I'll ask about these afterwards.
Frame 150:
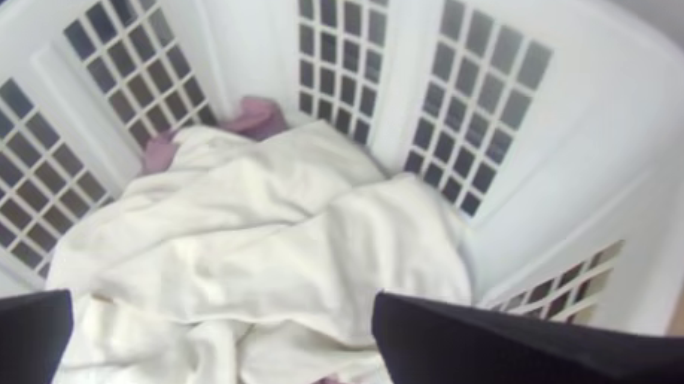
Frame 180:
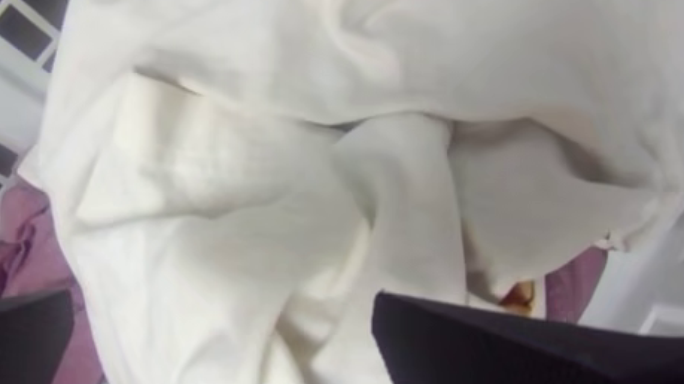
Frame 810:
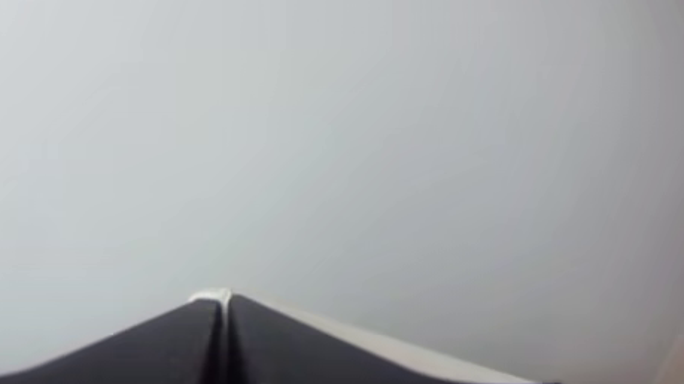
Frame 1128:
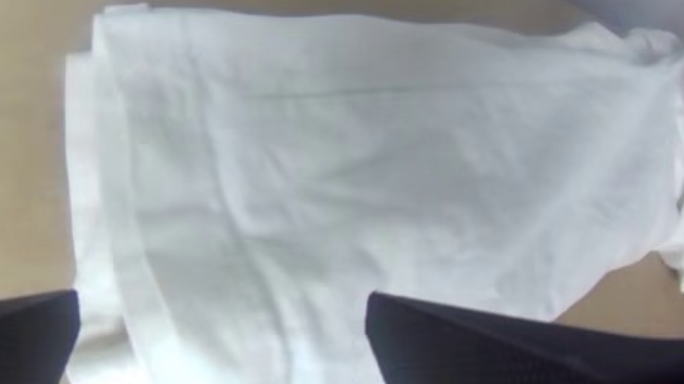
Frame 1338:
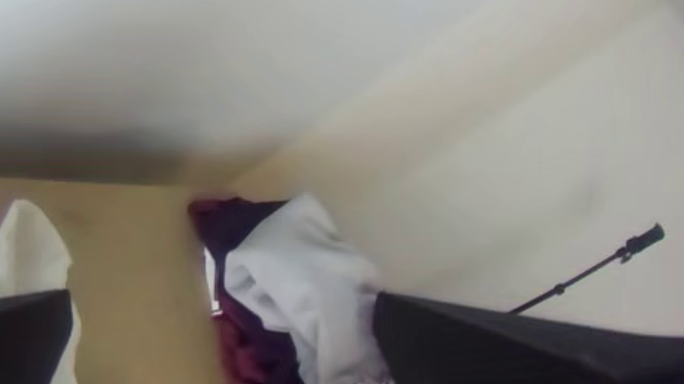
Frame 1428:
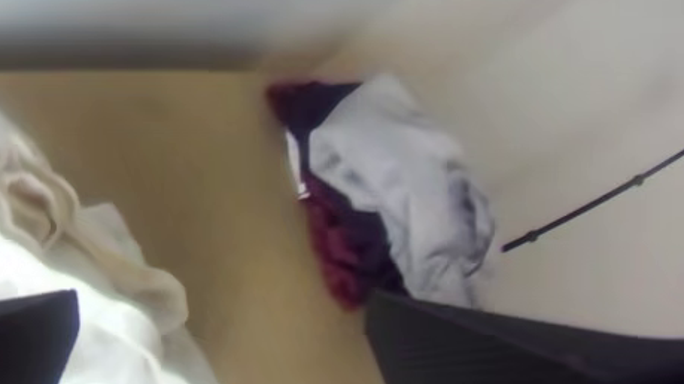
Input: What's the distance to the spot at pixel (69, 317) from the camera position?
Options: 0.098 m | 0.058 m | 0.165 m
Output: 0.098 m
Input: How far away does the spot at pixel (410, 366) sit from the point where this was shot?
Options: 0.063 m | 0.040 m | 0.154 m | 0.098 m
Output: 0.098 m
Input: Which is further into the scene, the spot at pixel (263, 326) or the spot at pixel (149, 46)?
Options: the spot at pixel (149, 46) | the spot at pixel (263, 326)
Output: the spot at pixel (149, 46)
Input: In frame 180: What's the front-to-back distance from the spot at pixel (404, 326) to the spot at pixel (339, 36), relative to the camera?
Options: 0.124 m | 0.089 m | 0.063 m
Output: 0.089 m
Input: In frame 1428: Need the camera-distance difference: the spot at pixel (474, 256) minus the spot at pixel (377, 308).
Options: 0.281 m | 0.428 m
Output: 0.428 m
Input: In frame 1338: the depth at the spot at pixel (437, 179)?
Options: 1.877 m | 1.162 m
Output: 1.877 m
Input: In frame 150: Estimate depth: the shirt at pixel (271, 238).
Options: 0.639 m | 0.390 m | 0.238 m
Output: 0.390 m
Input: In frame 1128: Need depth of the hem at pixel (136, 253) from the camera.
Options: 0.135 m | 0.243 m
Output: 0.135 m
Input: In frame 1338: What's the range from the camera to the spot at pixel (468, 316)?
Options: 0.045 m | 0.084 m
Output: 0.084 m
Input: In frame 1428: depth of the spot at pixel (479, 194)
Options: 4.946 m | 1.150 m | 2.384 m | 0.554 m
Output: 0.554 m
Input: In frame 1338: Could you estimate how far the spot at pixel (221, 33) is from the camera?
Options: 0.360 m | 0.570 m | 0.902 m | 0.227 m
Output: 0.570 m
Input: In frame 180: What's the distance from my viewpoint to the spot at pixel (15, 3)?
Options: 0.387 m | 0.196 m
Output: 0.196 m
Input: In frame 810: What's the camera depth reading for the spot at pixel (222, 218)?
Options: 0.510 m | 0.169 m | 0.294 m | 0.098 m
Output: 0.510 m
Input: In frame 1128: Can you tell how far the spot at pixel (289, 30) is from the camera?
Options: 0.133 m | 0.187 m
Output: 0.187 m
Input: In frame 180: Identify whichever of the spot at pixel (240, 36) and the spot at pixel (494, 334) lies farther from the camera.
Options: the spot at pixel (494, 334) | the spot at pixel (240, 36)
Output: the spot at pixel (240, 36)
